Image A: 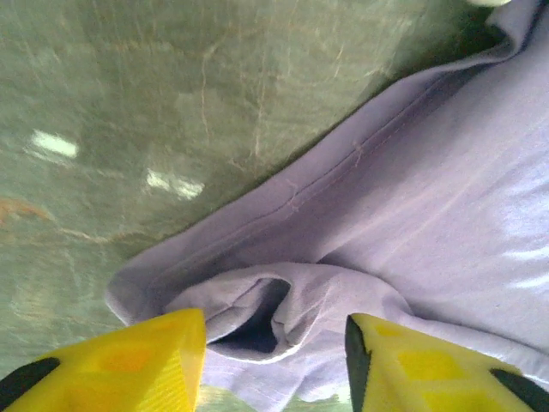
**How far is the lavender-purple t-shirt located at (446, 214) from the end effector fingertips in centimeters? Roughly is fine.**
13

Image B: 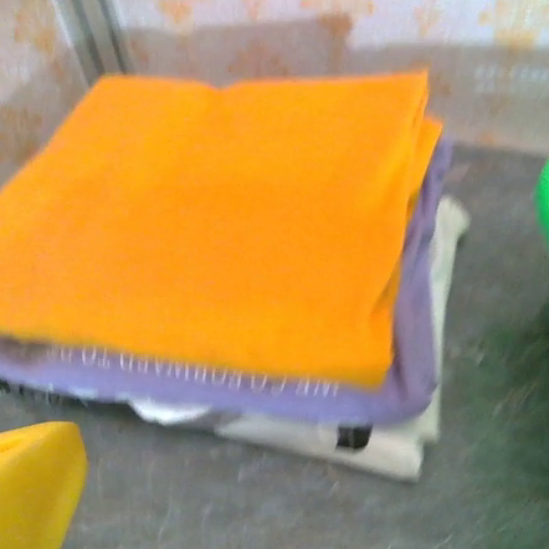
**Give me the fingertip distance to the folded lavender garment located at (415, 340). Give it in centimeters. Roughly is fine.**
15

